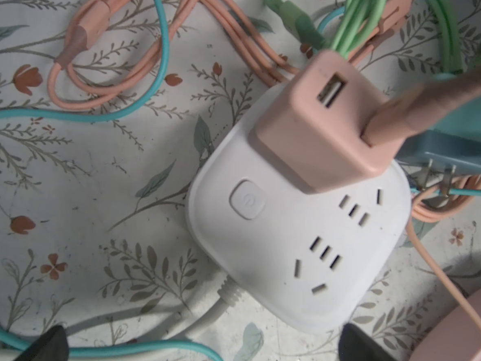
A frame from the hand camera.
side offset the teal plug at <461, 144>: 14.3 cm to the right
